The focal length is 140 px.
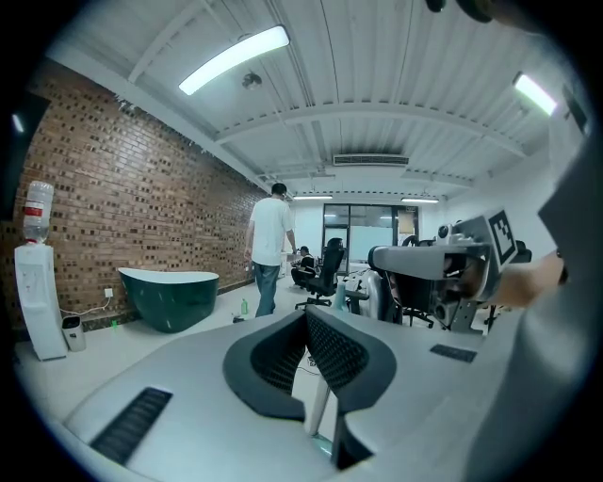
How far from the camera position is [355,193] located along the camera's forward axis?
440.8 centimetres

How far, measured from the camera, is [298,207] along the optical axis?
16.345 feet

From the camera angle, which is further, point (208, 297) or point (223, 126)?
point (223, 126)

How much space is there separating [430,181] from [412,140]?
1.408 meters

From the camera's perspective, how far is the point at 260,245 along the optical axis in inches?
57.33

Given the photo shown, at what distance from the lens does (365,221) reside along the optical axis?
4.614 metres

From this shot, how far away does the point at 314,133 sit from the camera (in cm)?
200.1

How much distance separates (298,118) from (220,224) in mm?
2038

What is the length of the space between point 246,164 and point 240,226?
4.551ft

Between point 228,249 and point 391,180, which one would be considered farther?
point 391,180

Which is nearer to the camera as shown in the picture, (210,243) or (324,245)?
(210,243)

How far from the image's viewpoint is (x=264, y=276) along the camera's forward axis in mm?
1455

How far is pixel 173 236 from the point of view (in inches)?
57.52

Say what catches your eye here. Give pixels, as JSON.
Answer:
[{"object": "pale handle", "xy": [319, 408]}]

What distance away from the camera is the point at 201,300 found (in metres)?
1.343

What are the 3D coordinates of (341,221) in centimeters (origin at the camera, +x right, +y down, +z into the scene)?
(131.5, -58.5, 480.7)

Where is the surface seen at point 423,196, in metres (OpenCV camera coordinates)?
(3.822, -1.351, 3.643)

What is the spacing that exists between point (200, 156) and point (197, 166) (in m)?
0.164
